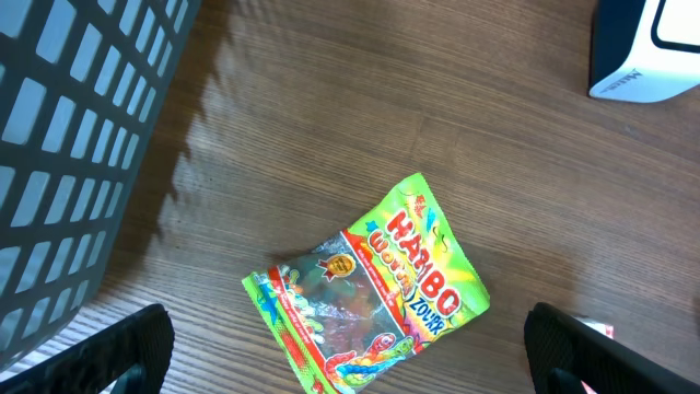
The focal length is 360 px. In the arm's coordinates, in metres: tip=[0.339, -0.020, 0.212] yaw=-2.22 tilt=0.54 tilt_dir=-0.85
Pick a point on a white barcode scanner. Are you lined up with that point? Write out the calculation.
White barcode scanner: at (645, 42)
Spot straight below the gripper: (320, 256)
Offset right in the picture ≈ 0.269 m
Offset up in the picture ≈ 0.184 m
Picture right, in the arm's axes = (cos(yaw), sin(yaw)) = (cos(-2.22), sin(-2.22)) = (-0.605, -0.797)
Picture up, in the arm's axes = (-sin(yaw), cos(yaw)) = (0.797, -0.605)
Move = offset right * picture right + offset up * picture up = 0.269 * (-0.605, -0.797) + 0.184 * (0.797, -0.605) = (-0.016, -0.326) m
New position = tip + move = (0.339, -0.020) + (-0.016, -0.326) = (0.323, -0.346) m
Distance to move = sqrt((-0.016)^2 + (-0.326)^2) = 0.326 m
Lined up (within 0.02 m)? 0.326 >= 0.02, so no
